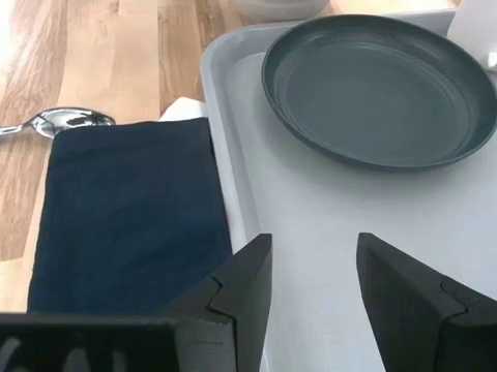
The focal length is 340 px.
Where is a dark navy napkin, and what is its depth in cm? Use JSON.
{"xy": [133, 239], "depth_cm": 21.4}
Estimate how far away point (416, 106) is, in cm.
30.7
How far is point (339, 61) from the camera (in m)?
0.329
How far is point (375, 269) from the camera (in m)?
0.089
